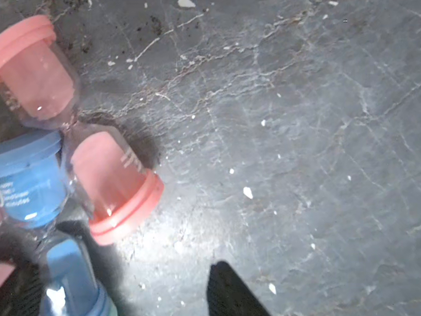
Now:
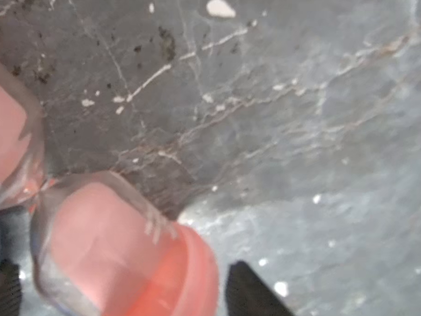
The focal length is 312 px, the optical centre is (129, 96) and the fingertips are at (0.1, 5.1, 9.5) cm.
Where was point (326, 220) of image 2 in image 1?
[272, 138]
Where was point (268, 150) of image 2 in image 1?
[225, 89]
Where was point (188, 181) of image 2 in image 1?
[176, 112]
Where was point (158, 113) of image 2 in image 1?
[153, 68]
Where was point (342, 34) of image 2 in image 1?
[262, 12]
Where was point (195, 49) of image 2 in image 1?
[173, 27]
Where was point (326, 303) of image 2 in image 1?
[283, 204]
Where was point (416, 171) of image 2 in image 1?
[331, 100]
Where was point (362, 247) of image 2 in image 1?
[302, 159]
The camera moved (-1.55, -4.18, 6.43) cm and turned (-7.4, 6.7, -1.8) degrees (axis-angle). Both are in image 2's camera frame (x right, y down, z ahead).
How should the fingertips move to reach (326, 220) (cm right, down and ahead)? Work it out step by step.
Match in image 1: (272, 138)
Lens distortion: small
Corrected for the turn = (272, 138) rotated by (7.4, -6.7, 1.8) degrees = (228, 100)
Shift in y = 100 - 220 = -120 px
Pixels from centre = 100 - 96 = 4 px
Depth = (focal length * move down - pixels from centre * move ahead) / shift = (312 * (-4.18) - 4 * 6.43) / (-120) = (-1304.16 - 25.72) / (-120) = -1329.88 / (-120) = 11.1 cm
Right of the camera ≈ 7.0 cm
Down from the camera ≈ 4.1 cm
Offset = (right, down, depth) - fingertips = (7.0, 4.1, 11.1) - (0.1, 5.1, 9.5) = (6.9, -1.0, 1.6) cm
Between the fingers? no
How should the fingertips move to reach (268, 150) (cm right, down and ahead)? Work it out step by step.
Match in image 1: (225, 89)
Lens distortion: small
Corrected for the turn = (225, 89) rotated by (7.4, -6.7, 1.8) degrees = (188, 52)
Shift in y = 52 - 150 = -98 px
Pixels from centre = 52 - 96 = -44 px
Depth = (focal length * move down - pixels from centre * move ahead) / shift = (312 * (-4.18) - (-44) * 6.43) / (-98) = (-1304.16 - (-282.92)) / (-98) = -1021.24 / (-98) = 10.4 cm
Right of the camera = (x - centre x) * depth / focal length = (268 - 129) * 10.4 / 312 = 4.6 cm
Down from the camera = (y - centre y) * depth / focal length = (150 - 96) * 10.4 / 312 = 1.8 cm
Offset = (right, down, depth) - fingertips = (4.6, 1.8, 10.4) - (0.1, 5.1, 9.5) = (4.5, -3.3, 0.9) cm
Between the fingers? no
